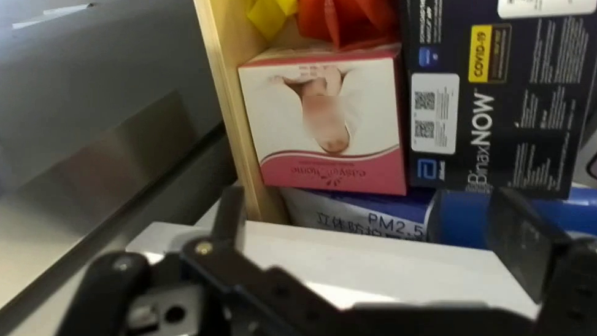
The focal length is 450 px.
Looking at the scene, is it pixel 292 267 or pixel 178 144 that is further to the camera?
pixel 178 144

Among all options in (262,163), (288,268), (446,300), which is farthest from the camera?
(262,163)

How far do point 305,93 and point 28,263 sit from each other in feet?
0.786

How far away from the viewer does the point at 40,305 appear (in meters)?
0.313

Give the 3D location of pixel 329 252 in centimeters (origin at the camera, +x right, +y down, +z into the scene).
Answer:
(2.1, 5.9, 31.5)

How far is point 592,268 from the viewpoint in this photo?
107 mm

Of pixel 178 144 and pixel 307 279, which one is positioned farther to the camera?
pixel 178 144

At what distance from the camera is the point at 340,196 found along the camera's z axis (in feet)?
1.398

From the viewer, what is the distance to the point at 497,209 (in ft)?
0.510

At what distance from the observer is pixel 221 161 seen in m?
0.505

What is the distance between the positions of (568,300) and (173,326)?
0.292 feet

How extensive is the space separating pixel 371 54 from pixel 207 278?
27.3 cm

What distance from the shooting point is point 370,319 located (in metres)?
0.089

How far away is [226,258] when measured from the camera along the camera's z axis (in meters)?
0.111

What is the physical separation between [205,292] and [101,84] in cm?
43.5

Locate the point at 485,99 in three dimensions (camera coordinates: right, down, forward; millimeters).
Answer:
(128, -47, 313)

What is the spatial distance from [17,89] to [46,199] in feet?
0.837

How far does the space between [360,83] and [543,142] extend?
13.4 centimetres

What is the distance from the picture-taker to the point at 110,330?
0.281 ft

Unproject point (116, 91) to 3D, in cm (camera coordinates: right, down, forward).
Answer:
(-18.5, -7.8, 45.0)

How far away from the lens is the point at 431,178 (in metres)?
0.363

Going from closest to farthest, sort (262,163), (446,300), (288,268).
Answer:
(446,300)
(288,268)
(262,163)

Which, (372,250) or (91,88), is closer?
(372,250)
